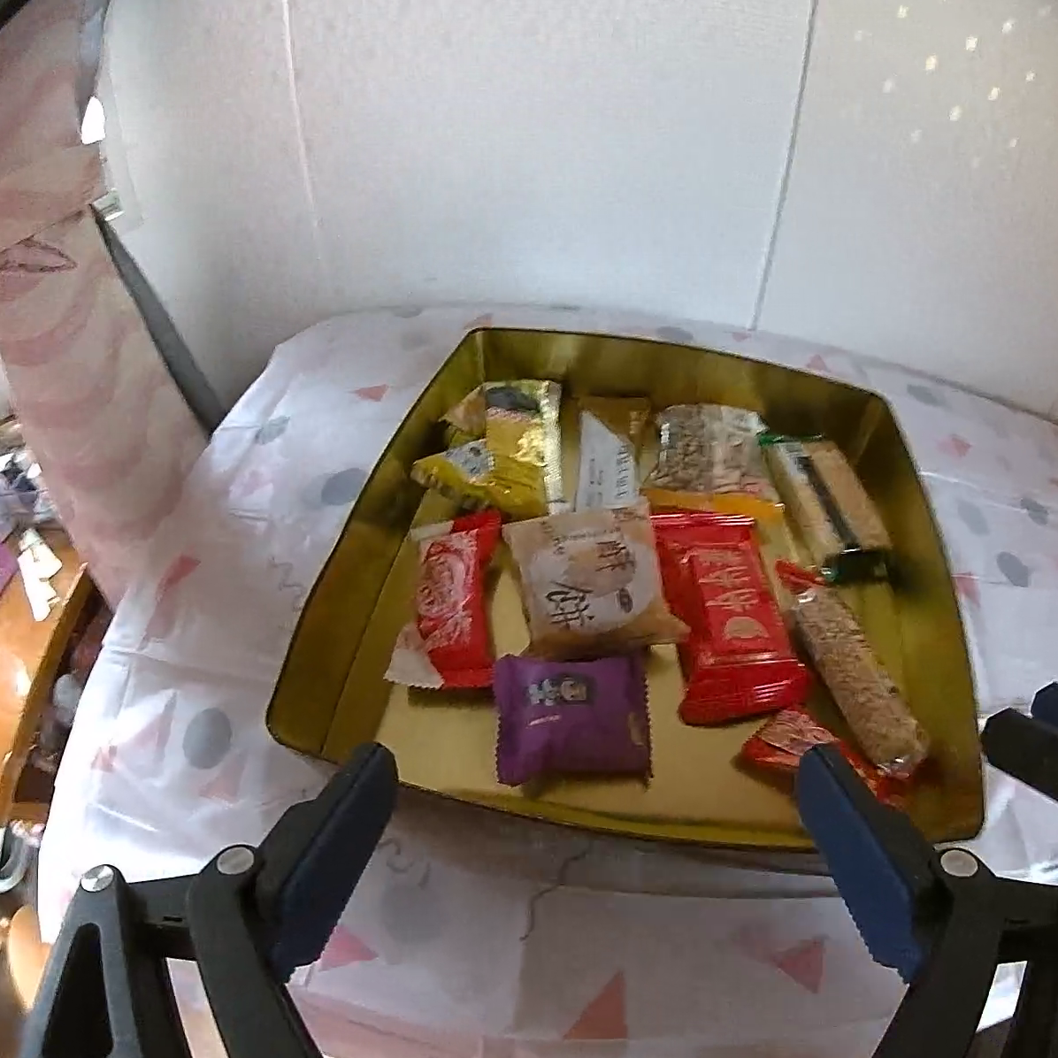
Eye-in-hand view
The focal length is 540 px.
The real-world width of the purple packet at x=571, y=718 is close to 2 inches.
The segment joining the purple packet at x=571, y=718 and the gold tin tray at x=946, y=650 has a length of 7 inches.
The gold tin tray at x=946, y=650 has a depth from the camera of 8 inches.
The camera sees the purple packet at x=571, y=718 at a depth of 8 inches.
